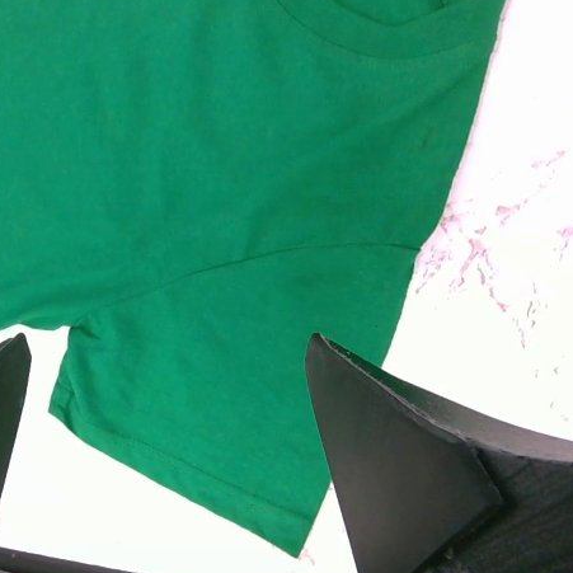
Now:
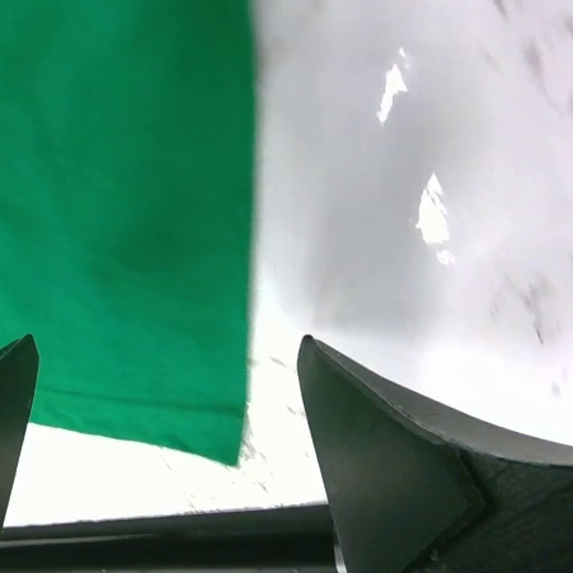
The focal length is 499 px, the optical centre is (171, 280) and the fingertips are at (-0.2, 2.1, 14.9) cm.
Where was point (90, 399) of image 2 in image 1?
[210, 478]
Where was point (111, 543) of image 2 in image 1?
out of view
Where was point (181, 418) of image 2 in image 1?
[267, 511]
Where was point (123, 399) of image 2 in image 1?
[233, 485]
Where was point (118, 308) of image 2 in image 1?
[259, 423]
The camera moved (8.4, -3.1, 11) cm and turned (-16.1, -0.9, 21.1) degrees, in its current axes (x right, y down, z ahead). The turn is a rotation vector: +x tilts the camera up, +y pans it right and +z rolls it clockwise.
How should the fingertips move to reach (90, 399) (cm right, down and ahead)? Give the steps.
Same point in image 1: (210, 478)
Lens distortion: small
Without the rotation = (210, 478) rotated by (16.1, 0.9, -21.1) degrees = (255, 305)
Disparity in x = 255 - 90 = 165 px
Pixels from centre = 255 - 171 = 84 px
Depth = (focal length * move right - pixels from centre * move ahead) / disparity = (499 * 8.4 - 84 * 11) / 165 = (4191.6 - 924) / 165 = 3267.6 / 165 = 19.8 cm
Right of the camera = (x - centre x) * depth / focal length = (90 - 171) * 19.8 / 499 = -3.2 cm
Down from the camera = (y - centre y) * depth / focal length = (399 - 280) * 19.8 / 499 = 4.7 cm
From the fingertips = (right, down, depth) - fingertips = (-3.2, 4.7, 19.8) - (-0.2, 2.1, 14.9) = (-3.0, 2.6, 4.9) cm
Between the fingers? no
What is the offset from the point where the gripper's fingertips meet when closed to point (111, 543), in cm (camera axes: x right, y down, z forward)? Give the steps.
Same point in image 1: out of view, so can't triangulate
Estimated depth ~ 24.5 cm
Right of the camera = (x - centre x) * depth / focal length = (111 - 171) * 24.5 / 499 = -2.9 cm
Down from the camera = (y - centre y) * depth / focal length = (543 - 280) * 24.5 / 499 = 12.9 cm
From the fingertips = (right, down, depth) - fingertips = (-2.9, 12.9, 24.5) - (-0.2, 2.1, 14.9) = (-2.7, 10.8, 9.6) cm
Between the fingers? no
